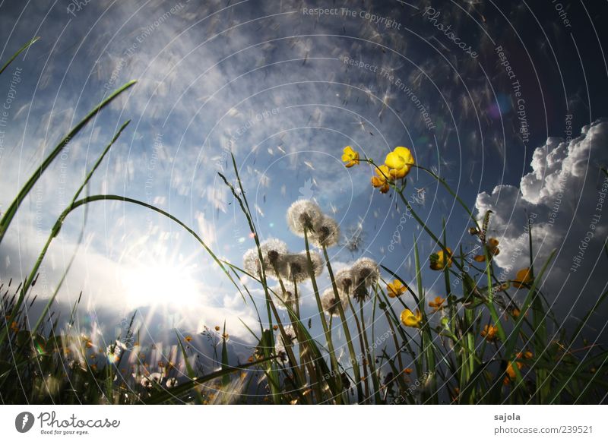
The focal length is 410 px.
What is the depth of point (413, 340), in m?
0.461
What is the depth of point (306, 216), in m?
0.620
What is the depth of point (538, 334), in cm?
40.2
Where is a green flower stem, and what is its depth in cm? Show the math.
Pixel: (322, 317)
Opposite edges: (304, 229), (340, 396)
Apparent size = √((340 − 304)² + (396 − 229)²) = 171 px
True size ≈ 19.0 cm
Distance = focal length × true size / apparent size = 410 × 19.0 / 171 = 45.6 cm
